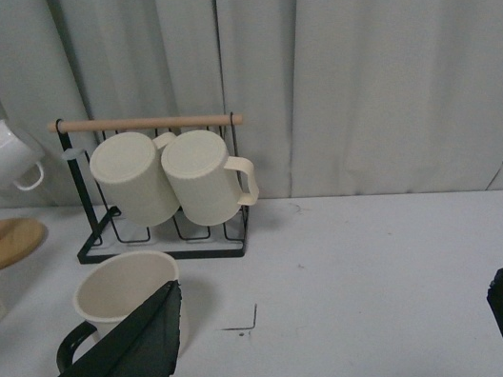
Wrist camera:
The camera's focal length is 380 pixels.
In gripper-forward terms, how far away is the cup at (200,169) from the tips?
In the gripper's forward direction, the gap from the tips to the cup at (200,169) measures 0.294 m.
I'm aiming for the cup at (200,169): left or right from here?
Relative to the end effector, the cup at (200,169) falls on the left.
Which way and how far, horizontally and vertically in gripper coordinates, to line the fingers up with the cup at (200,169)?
The sideways and vertical offset from the gripper's axis to the cup at (200,169) is 0.105 m left and 0.110 m down.
